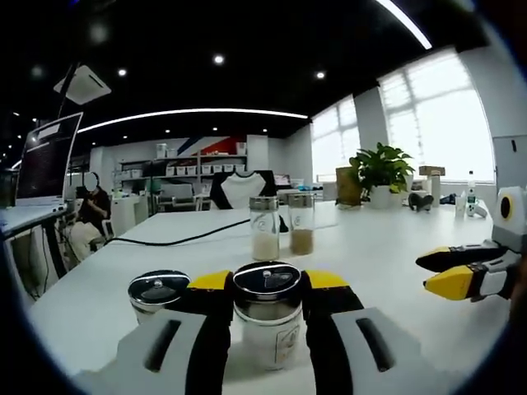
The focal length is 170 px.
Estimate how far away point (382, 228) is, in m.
0.460
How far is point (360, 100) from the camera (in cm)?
252.6
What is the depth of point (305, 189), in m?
3.542
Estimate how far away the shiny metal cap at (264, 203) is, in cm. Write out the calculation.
Actual size ≈ 5.0 cm
Edges: (249, 203), (277, 203)
Size in the image = 277 - 249 = 28 px
Depth = focal length · actual size / size in the image = 170 · 5.0 / 28 = 30.4 cm
